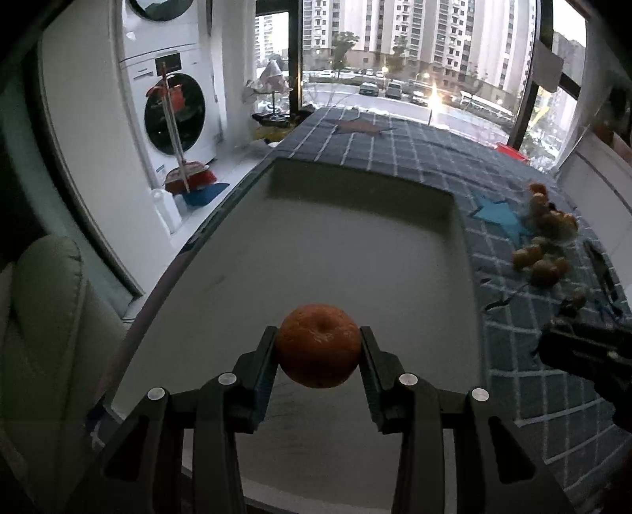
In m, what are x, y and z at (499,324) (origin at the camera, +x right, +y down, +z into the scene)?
(0.160, 0.048, 0.168)

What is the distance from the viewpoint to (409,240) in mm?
226

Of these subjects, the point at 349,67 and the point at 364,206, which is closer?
the point at 364,206

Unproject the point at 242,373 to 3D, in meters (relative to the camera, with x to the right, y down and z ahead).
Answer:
(-0.029, 0.039, 0.084)

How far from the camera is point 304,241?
0.217m

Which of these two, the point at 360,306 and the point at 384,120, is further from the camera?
the point at 384,120

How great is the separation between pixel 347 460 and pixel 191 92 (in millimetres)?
1614

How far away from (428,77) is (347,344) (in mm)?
2571

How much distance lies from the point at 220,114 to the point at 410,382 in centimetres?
196.7

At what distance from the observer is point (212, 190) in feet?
3.810

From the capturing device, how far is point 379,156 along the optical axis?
35.4 centimetres

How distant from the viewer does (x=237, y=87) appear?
125.0cm

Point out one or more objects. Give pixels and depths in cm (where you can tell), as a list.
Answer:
- large pale tray (339,245): 21.6 cm
- phone (604,273)
- orange tangerine (318,345): 9.4 cm
- pale cushion (44,301)

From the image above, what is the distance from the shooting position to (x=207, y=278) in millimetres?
187

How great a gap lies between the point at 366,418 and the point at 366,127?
515mm

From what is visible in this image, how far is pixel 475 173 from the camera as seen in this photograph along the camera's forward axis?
1.156 ft

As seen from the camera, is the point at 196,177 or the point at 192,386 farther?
the point at 196,177

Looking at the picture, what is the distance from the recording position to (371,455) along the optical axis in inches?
4.37
